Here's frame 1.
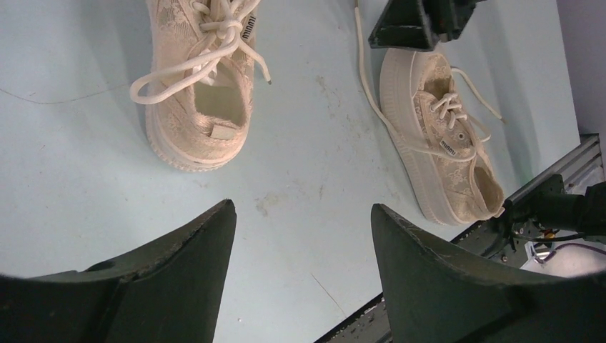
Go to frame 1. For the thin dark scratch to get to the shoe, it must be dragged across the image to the left.
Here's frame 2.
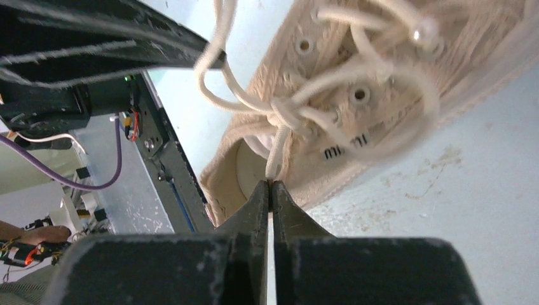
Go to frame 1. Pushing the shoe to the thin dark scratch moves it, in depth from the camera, farther
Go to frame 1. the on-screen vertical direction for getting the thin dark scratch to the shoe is up
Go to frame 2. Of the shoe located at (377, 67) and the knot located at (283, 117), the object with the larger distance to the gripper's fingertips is the shoe.
